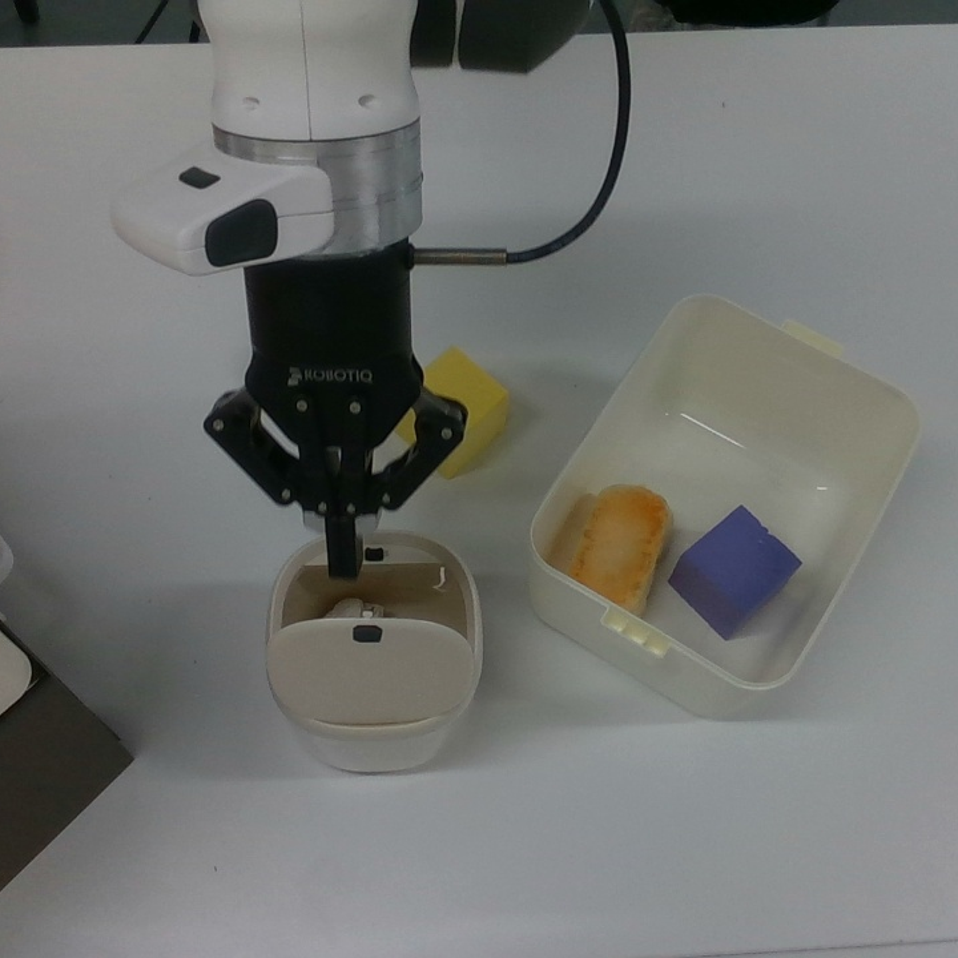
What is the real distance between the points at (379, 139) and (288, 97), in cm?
3.9
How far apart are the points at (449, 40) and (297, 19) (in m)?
0.116
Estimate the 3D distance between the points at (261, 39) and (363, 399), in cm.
16.6
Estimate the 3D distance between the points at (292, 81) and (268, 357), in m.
0.123
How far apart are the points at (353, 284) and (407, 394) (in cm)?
6.7
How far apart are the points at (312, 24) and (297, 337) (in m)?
0.130
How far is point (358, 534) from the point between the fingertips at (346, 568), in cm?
2.8
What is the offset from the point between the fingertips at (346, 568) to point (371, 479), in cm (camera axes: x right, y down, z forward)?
1.5, -4.6, -2.4
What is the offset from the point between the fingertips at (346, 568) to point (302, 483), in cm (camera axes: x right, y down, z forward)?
-1.9, -4.4, -2.9
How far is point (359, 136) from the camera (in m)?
0.469
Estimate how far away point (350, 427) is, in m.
0.553
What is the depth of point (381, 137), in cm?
47.6
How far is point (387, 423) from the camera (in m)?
0.559
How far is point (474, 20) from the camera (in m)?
0.530
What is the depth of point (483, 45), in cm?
54.4
